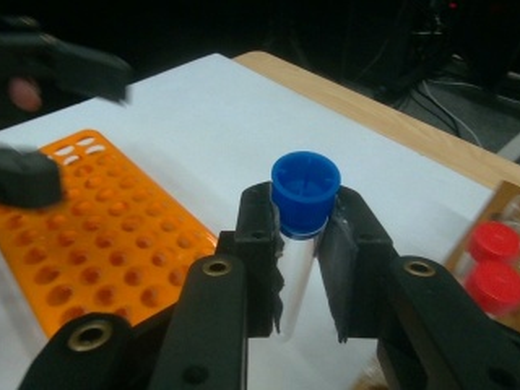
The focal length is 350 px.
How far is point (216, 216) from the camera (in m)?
0.35
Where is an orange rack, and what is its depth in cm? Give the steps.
Pixel: (114, 236)
Edges: (25, 294), (157, 184)
Size in the image = sqrt((157 - 25)^2 + (294 - 184)^2) = 172 px
True size ≈ 12.6 cm
Depth = focal length * true size / size in the image = 350 * 12.6 / 172 = 25.6 cm
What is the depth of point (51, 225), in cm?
28.6
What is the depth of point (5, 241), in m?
0.27
